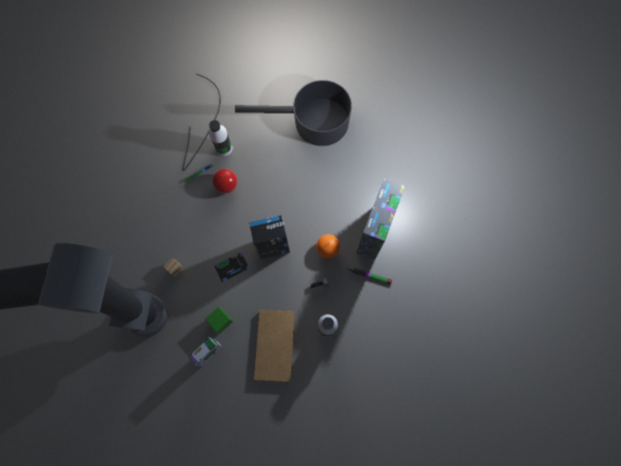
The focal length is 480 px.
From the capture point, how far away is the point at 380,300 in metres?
1.327

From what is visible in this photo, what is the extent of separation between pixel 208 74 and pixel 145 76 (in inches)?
7.92

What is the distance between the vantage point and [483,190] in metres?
1.412

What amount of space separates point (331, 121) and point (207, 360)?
785 millimetres

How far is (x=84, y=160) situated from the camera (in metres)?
1.454

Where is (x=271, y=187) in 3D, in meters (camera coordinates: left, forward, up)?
(0.116, 1.422, 0.133)

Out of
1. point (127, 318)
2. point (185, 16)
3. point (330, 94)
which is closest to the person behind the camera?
point (127, 318)

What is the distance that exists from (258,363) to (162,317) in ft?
0.935

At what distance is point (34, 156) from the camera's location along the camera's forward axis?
4.787ft

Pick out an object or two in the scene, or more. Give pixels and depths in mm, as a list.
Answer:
- card (231, 267): 1357 mm
- box (205, 351): 1211 mm
- bottle (327, 325): 1183 mm

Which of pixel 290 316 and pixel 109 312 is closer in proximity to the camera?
pixel 109 312

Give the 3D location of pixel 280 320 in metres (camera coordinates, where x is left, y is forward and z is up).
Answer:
(0.080, 1.293, -0.236)

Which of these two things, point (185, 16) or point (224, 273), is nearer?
point (224, 273)

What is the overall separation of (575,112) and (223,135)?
3.520 ft

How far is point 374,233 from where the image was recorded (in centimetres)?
116.5

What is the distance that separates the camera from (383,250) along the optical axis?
136.6 centimetres

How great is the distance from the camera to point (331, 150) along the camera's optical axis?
4.767 ft

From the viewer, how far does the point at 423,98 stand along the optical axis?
59.00 inches
